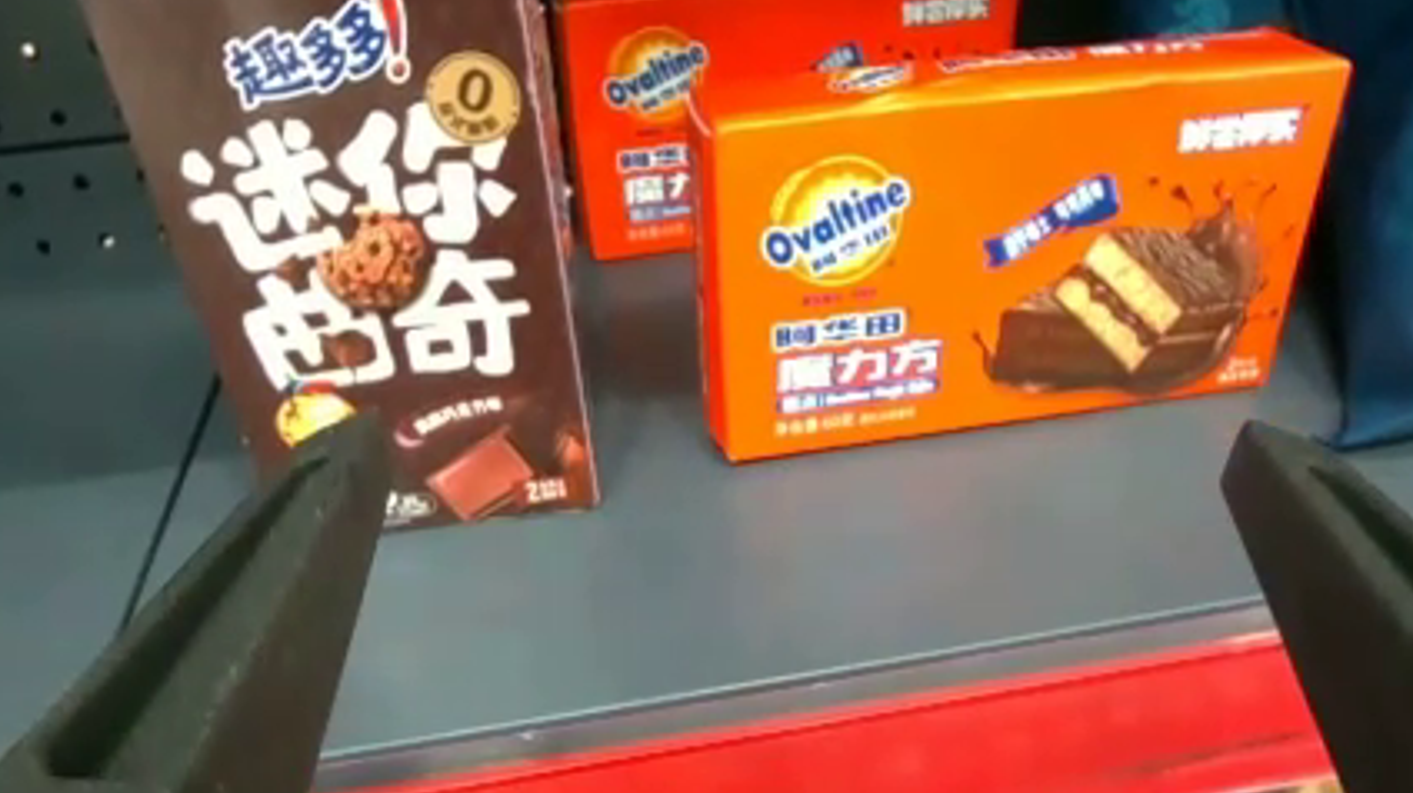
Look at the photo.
Which object has the greater depth, the orange box at (1004,224) or the brown box at (324,54)?
=> The orange box.
Estimate the orange box at (1004,224)'s real width, not how big it looks in the image. Round it. Spell it out.
=> Ten centimetres.
For the log: distance between the orange box at (1004,224) and the brown box at (324,54)? Round it. Spell it out.
=> Seventeen centimetres.
